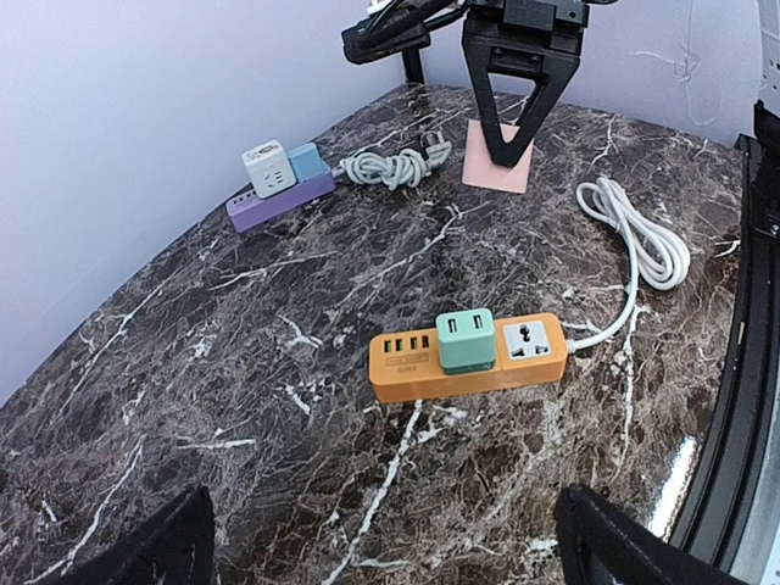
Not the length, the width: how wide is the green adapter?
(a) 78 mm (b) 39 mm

(b) 39 mm

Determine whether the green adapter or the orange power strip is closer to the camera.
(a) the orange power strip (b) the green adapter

(b) the green adapter

